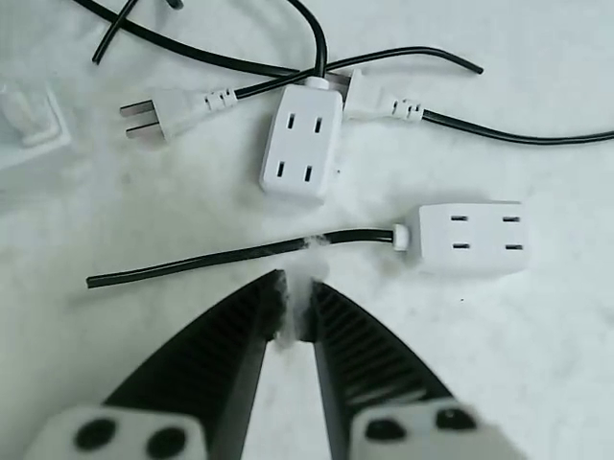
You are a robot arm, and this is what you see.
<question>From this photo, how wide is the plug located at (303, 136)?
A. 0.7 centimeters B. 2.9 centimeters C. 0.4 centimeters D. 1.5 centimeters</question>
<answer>B</answer>
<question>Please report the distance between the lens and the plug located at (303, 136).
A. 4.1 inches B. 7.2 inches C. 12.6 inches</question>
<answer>B</answer>
